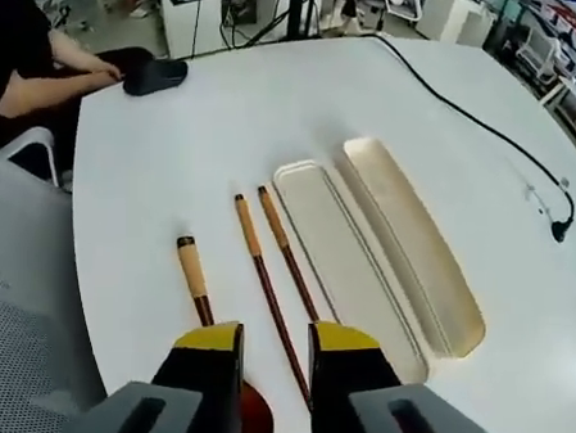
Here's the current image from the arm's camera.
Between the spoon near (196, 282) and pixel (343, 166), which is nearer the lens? spoon near (196, 282)
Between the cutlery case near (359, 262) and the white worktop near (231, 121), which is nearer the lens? cutlery case
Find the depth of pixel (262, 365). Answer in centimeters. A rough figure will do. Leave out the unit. 19
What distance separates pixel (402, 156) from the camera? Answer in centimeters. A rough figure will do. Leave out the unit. 31
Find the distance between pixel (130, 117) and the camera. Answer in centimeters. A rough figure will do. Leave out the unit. 30
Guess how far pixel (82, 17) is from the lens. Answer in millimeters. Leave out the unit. 2249
